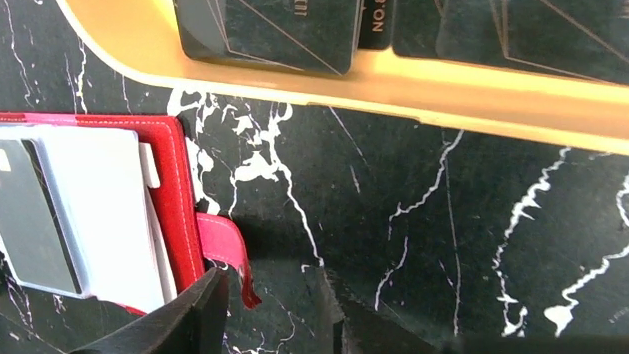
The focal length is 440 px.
Give the along-axis distance from the fingertip plane to the dark credit card at (377, 8).
[a] 0.2 inches
[b] 0.4 inches
[c] 0.7 inches
[d] 1.4 inches
[d]
How far is the black credit card at (3, 158) from my fingertips?
[a] 6.2 inches
[b] 3.7 inches
[c] 17.5 inches
[d] 10.5 inches
[a]
Is the dark credit card at (377, 8) on the gripper's line, within 1.9 inches?
[a] No
[b] Yes
[a]
